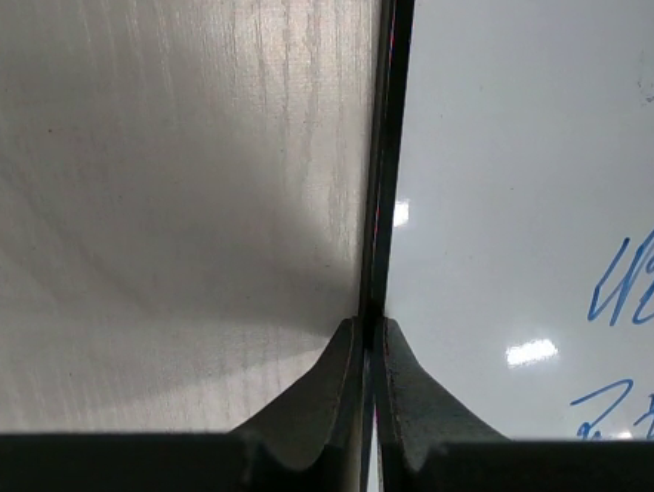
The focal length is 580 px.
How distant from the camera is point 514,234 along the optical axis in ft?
0.487

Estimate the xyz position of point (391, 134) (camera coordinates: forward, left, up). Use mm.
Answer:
(128, -14, 25)

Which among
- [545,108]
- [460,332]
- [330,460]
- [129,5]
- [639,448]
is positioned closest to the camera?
[639,448]

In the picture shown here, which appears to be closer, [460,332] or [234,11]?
[234,11]

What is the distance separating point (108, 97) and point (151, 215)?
0.025 m

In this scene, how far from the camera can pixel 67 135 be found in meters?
0.116

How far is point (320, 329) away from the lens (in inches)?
5.89

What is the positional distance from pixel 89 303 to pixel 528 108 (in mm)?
108

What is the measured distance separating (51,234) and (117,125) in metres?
0.027

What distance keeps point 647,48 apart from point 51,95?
13.0cm

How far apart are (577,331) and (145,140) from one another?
0.134 meters

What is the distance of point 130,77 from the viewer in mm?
114

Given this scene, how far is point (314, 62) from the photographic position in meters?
0.121

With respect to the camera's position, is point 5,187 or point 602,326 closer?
point 5,187

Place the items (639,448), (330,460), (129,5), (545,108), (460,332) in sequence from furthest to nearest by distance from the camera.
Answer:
(460,332) → (545,108) → (129,5) → (330,460) → (639,448)

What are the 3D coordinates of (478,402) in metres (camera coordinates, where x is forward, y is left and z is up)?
(0.177, -0.048, -0.049)

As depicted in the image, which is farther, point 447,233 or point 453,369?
point 453,369

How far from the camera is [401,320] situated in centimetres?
15.3

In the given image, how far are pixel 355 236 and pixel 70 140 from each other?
0.064 meters

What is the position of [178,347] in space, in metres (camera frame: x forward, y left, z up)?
(0.141, 0.035, -0.024)

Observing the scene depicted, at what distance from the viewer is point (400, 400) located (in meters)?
0.090

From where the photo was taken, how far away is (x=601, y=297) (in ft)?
0.553

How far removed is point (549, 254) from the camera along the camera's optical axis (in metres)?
0.155
